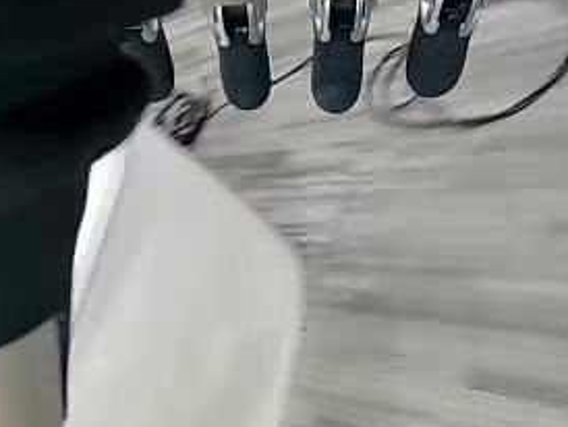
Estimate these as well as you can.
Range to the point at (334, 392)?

From the lens, the point at (334, 392) is about 87.4 cm away.

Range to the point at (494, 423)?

From the lens, the point at (494, 423) is about 72.3 cm away.

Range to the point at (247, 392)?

From the lens, the point at (247, 392) is about 86.7 cm away.

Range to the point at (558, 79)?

From the lens, the point at (558, 79) is about 82.9 cm away.

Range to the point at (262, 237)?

From the lens, the point at (262, 237) is about 95.2 cm away.

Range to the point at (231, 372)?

From the lens, the point at (231, 372) is about 85.2 cm away.

